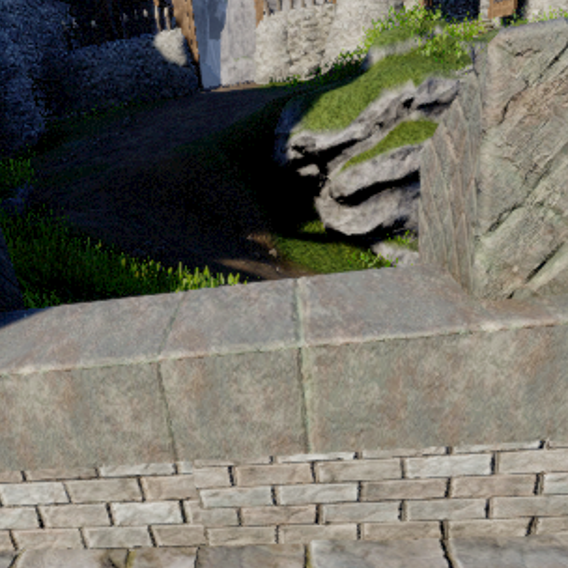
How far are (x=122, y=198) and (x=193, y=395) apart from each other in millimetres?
16340

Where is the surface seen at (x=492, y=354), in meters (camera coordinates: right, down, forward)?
(0.79, 0.30, 2.50)

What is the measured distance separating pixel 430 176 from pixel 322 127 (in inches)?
637

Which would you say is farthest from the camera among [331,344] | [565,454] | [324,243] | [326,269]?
[324,243]

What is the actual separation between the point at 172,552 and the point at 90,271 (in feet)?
25.1

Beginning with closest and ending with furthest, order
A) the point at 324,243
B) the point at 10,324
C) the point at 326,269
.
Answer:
the point at 10,324
the point at 326,269
the point at 324,243

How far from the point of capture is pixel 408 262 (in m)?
20.5

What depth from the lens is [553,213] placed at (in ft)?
8.62

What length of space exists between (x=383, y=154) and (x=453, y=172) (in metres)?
16.5

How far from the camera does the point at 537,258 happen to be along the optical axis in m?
2.68

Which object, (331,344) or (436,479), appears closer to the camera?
(331,344)

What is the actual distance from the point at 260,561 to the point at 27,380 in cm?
140

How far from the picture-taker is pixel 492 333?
2.47 meters

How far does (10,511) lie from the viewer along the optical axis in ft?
9.02

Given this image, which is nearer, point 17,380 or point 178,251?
point 17,380

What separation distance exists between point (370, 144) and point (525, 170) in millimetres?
17317

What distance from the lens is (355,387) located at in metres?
2.54

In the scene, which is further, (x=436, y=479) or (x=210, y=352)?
(x=436, y=479)

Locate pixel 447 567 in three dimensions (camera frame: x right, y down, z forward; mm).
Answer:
(721, 1265, 2611)

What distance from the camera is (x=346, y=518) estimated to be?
2755mm

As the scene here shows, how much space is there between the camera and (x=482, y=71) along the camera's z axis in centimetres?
255

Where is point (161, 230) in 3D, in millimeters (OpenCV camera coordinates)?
(-3434, -1359, 16634)

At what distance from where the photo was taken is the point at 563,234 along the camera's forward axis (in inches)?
104
